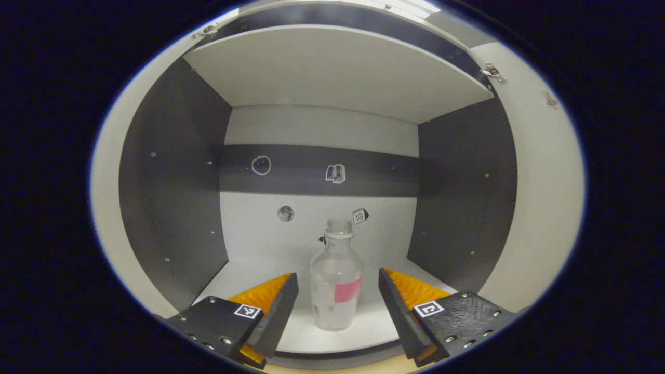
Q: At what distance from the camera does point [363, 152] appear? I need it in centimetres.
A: 39.5 cm.
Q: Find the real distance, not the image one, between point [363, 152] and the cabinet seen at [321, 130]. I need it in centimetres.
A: 11.9 cm.
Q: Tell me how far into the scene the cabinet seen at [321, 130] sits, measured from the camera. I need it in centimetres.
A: 37.1 cm.
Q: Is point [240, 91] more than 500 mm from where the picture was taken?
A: No.
